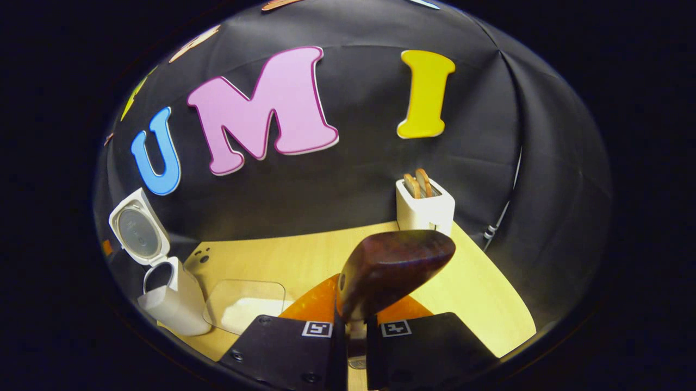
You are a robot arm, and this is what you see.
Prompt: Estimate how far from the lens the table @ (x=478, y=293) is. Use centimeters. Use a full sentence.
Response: Measured from the camera, the table @ (x=478, y=293) is 26.0 cm away.

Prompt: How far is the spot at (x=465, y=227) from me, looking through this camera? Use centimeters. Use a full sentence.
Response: The z-distance from the camera to the spot at (x=465, y=227) is 56.7 cm.

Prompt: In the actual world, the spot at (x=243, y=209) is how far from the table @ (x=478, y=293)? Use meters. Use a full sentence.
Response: The segment joining the spot at (x=243, y=209) and the table @ (x=478, y=293) has a length of 0.722 m.

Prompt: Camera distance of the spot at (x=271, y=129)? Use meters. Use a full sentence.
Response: Relative to the camera, the spot at (x=271, y=129) sits at a depth of 0.344 m.

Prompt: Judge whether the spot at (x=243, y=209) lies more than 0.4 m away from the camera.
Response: yes

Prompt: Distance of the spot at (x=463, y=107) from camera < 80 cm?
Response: yes

